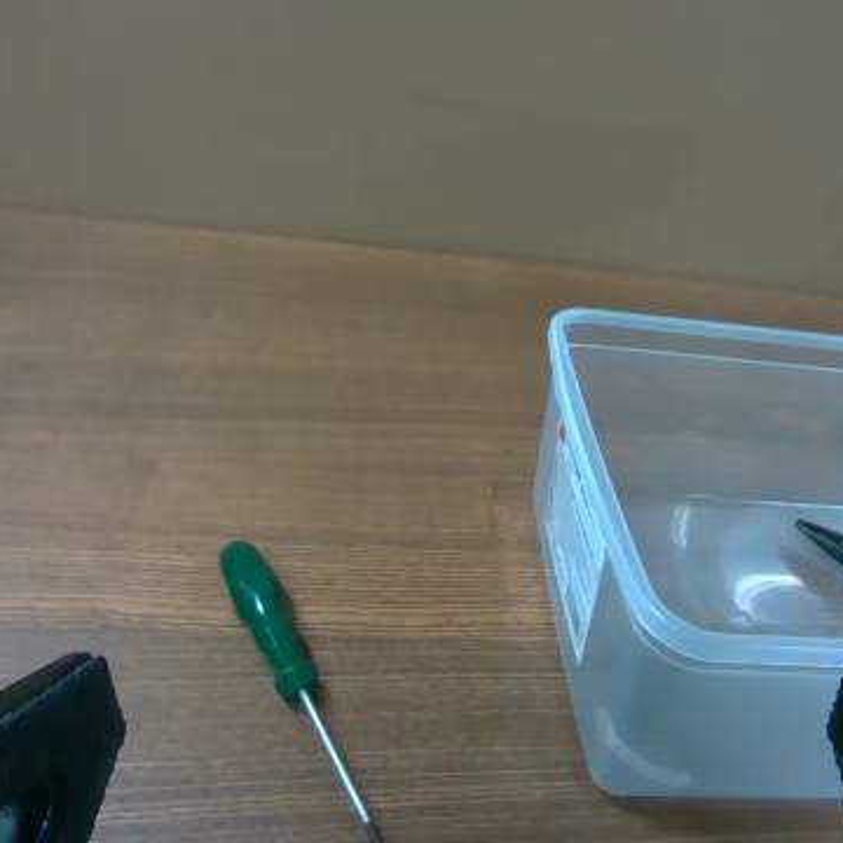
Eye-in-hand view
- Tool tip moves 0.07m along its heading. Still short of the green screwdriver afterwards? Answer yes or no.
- yes
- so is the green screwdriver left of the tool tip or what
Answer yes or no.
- yes
